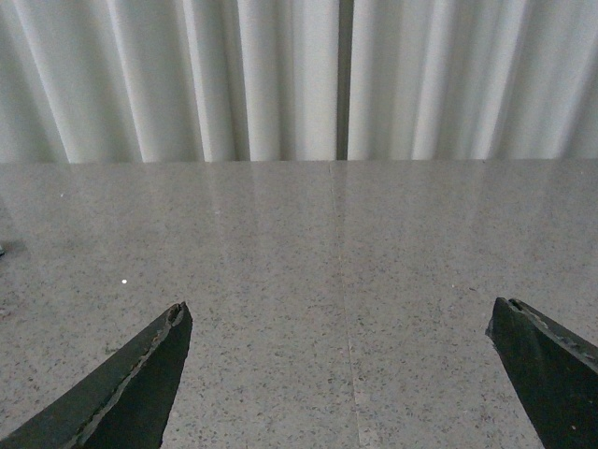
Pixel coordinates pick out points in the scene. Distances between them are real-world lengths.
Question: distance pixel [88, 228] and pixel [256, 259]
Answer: approx 8.9 inches

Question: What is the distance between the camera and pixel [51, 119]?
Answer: Close to 25.5 inches.

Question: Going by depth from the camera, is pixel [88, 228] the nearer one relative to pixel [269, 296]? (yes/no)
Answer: No

